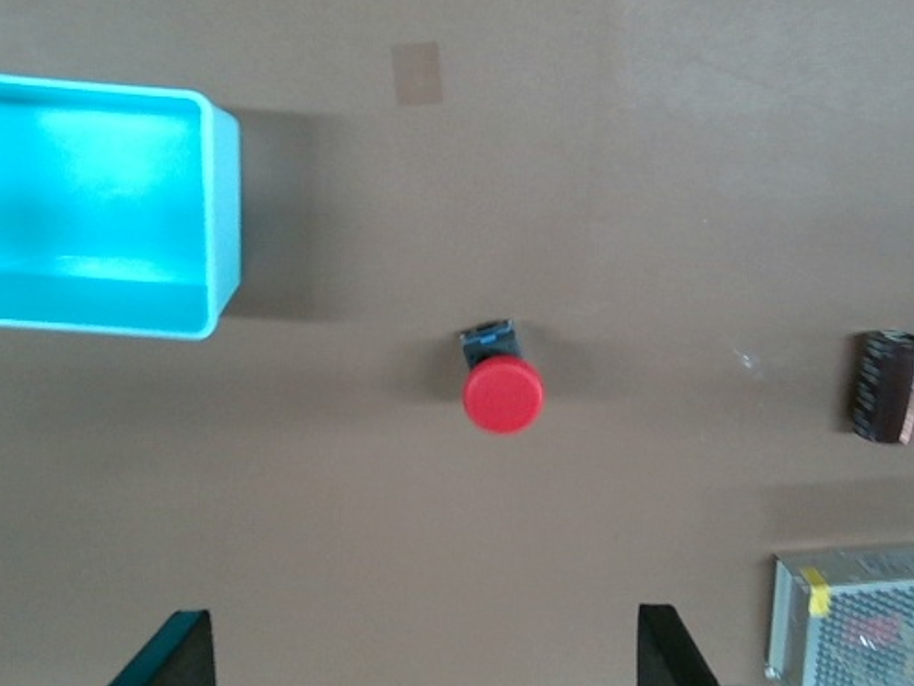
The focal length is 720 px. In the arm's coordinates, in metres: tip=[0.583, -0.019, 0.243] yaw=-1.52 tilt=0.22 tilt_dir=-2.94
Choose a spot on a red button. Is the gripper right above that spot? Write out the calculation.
Red button: pixel (503, 386)
Going straight down, the gripper lands at: (440, 329)
Offset right in the image ≈ 0.030 m
Offset up in the image ≈ -0.008 m
Image right, in the arm's axes = (cos(yaw), sin(yaw)) = (cos(-1.52), sin(-1.52)) = (0.051, -0.999)
Image up, in the arm's axes = (-sin(yaw), cos(yaw)) = (0.999, 0.051)
Move = offset right × image right + offset up × image up = 0.030 × (0.051, -0.999) + (-0.008) × (0.999, 0.051) = (-0.006, -0.030) m
Target = tip + move = (0.583, -0.019) + (-0.006, -0.030) = (0.577, -0.049) m
Length of the move = √((-0.006)² + (-0.030)²) = 0.031 m
Lined up (within 0.02 m)? 0.031 ≥ 0.02, so no
